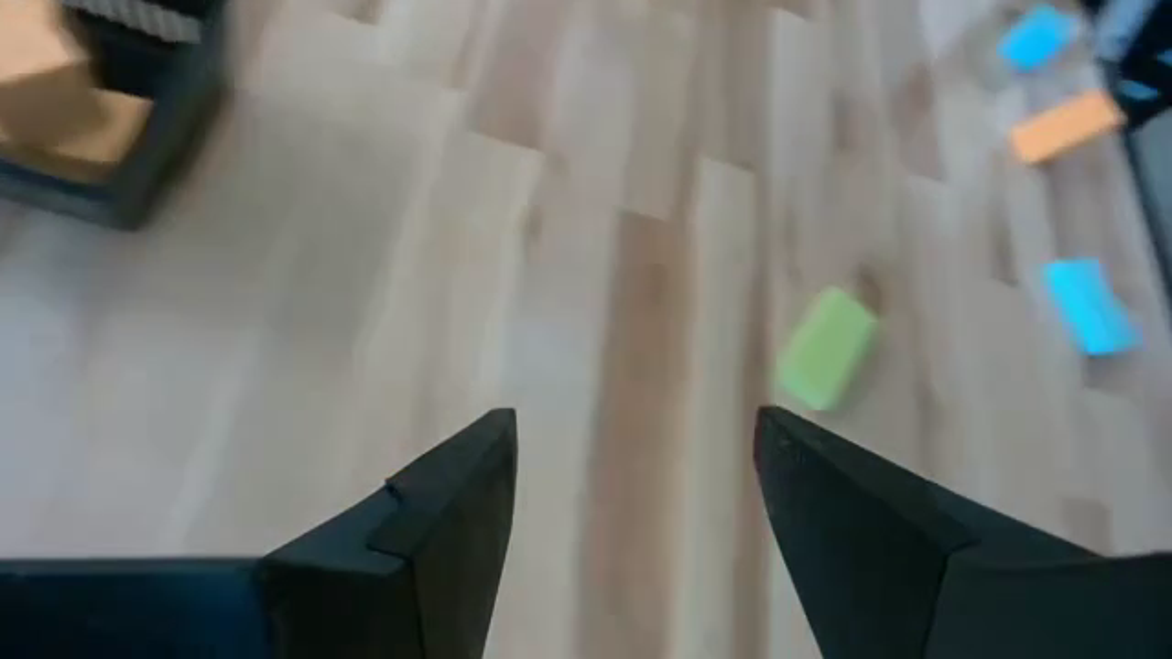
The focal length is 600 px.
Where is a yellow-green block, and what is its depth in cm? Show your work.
Position in the image: (828, 346)
Edges: (797, 331), (857, 366)
Span in the image = √((857 - 797)² + (366 - 331)²) = 69 px
Physical span ≈ 3.7 cm
Distance from the camera = focal length · physical span / span in the image = 600 · 3.7 / 69 = 32.2 cm
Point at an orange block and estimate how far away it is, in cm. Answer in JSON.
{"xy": [1088, 116], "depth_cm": 40.5}
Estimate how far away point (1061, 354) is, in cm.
36.2
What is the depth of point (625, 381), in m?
0.267
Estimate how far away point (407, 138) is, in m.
0.276
